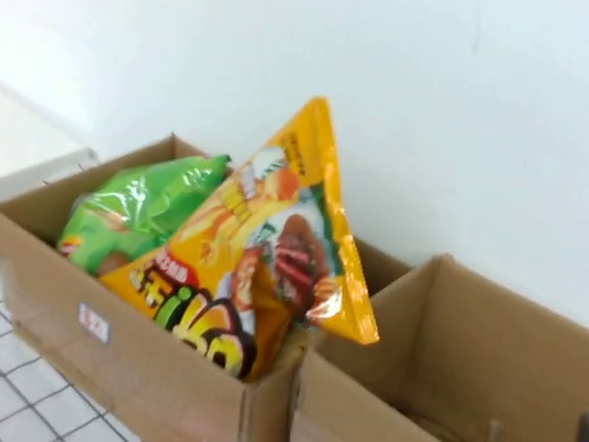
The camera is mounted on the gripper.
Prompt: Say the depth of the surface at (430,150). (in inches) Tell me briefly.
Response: I'd say 24.3 inches.

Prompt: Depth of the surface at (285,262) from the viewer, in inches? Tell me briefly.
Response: Roughly 20.8 inches.

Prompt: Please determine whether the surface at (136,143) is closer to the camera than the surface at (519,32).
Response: No

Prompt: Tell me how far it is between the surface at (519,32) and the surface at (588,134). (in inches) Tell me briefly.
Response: About 3.3 inches apart.

